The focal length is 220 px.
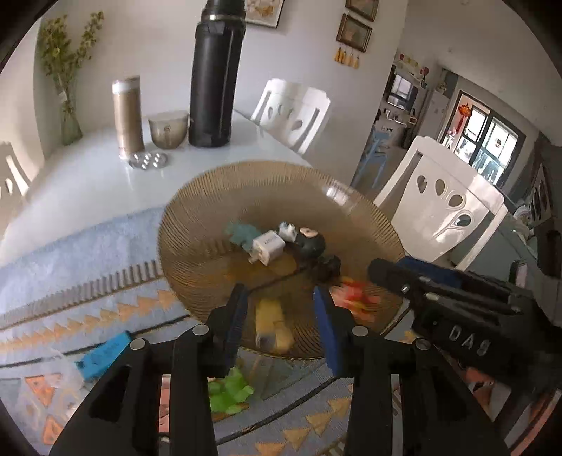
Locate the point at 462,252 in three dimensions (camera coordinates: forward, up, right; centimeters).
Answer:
(178.5, -21.1, 208.9)

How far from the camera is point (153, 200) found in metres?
0.312

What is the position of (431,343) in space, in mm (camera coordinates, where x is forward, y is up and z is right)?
(62, -44, 62)

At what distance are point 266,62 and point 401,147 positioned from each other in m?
4.205

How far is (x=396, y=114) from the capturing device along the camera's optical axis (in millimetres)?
3279

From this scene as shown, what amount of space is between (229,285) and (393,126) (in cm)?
447.4

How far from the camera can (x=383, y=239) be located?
0.249 m

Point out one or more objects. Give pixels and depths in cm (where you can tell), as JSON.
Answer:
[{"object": "vase", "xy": [70, 126]}, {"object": "green toy", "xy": [228, 389], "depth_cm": 14.2}, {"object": "wide amber ribbed glass bowl", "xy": [246, 168]}, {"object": "blue block", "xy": [102, 353]}, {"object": "pill blister", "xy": [146, 160], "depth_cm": 39.3}, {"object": "brown tumbler", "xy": [127, 116], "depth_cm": 33.3}]

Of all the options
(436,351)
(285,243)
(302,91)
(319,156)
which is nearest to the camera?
(436,351)

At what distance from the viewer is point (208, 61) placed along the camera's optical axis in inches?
12.63

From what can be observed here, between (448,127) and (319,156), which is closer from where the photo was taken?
(319,156)

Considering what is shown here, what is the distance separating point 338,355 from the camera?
2.68 inches

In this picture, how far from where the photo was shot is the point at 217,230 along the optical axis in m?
0.263

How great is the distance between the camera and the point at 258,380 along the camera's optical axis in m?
0.165

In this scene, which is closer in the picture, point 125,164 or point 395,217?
point 125,164

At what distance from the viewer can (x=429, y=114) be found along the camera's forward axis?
3.364 meters

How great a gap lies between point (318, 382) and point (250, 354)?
7.3 cm

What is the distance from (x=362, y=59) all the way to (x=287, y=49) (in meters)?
0.543
